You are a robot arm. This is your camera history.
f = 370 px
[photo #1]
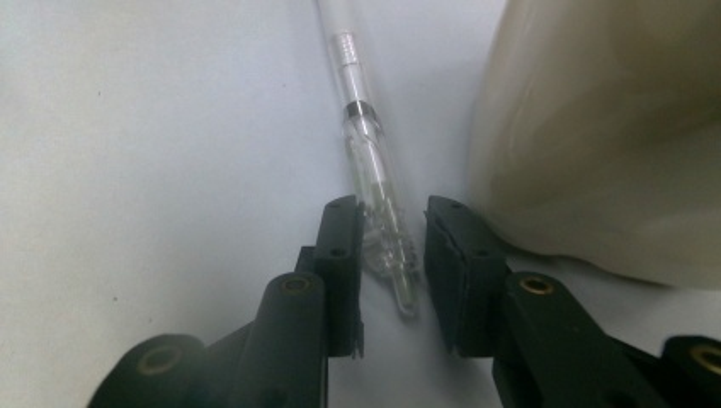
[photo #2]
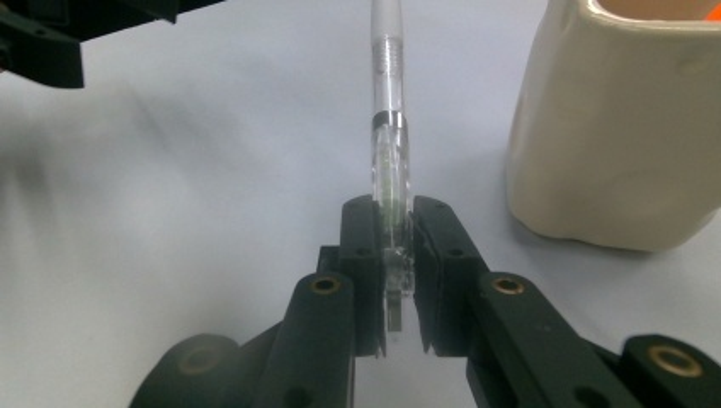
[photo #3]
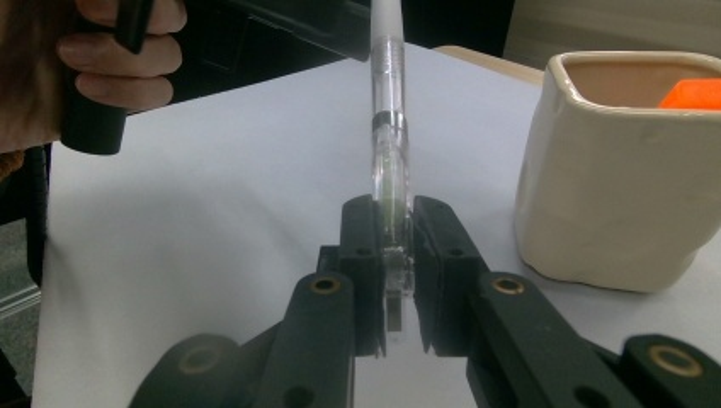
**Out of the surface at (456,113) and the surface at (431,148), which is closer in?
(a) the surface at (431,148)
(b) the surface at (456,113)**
a

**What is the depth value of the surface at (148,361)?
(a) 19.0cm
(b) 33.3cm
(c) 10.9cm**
a

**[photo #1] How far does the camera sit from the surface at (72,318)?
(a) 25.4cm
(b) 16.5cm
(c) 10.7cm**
c

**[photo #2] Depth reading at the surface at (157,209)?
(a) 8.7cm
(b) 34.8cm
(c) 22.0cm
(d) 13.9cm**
c

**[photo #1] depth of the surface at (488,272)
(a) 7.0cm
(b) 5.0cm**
a

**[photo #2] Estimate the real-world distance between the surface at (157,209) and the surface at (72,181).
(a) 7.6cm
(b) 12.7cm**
a

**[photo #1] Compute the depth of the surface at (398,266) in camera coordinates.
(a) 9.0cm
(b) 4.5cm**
a

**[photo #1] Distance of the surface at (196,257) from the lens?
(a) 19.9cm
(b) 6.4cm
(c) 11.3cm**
c

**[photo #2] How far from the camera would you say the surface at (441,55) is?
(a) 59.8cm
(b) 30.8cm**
b

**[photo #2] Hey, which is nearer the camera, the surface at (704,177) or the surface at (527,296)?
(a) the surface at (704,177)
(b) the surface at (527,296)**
b

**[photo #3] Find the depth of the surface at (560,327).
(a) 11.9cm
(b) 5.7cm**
b

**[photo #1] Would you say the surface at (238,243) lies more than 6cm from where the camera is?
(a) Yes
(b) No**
a

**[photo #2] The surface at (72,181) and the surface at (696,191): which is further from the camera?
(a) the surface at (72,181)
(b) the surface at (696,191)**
a

